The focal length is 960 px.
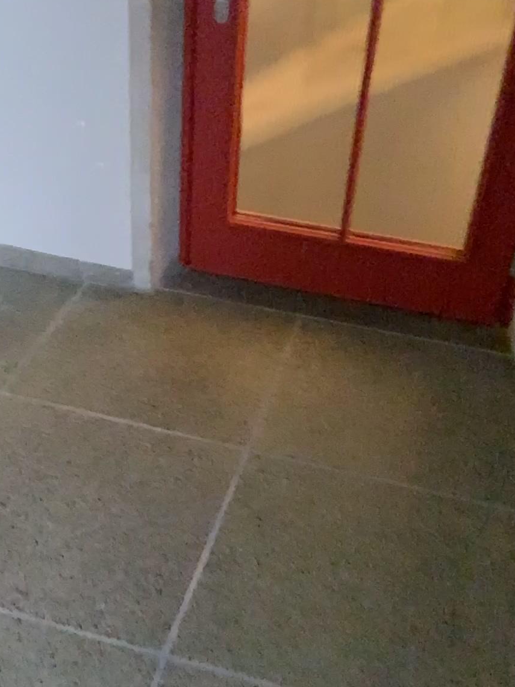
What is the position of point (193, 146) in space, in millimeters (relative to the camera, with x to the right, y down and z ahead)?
(-202, -619, 2996)

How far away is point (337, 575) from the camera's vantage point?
2223mm

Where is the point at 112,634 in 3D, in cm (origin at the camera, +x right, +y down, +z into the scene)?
(-31, 62, 205)

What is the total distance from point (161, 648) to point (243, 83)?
1678mm

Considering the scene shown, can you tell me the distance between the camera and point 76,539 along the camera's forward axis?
2.26 meters

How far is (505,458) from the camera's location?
2.59 metres

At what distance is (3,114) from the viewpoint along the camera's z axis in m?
2.94

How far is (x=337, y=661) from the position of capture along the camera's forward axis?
2032mm

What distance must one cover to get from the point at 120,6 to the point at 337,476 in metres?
1.42

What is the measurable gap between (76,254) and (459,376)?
4.26ft

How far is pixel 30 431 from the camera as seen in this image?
8.38 feet

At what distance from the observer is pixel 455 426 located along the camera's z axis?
2.69 metres

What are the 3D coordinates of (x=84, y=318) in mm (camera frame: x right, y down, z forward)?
(-546, -80, 3005)

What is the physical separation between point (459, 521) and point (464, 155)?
48.1 inches

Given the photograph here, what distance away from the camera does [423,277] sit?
3057 millimetres

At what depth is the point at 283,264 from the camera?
3149 millimetres

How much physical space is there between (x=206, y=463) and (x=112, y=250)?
0.93 m
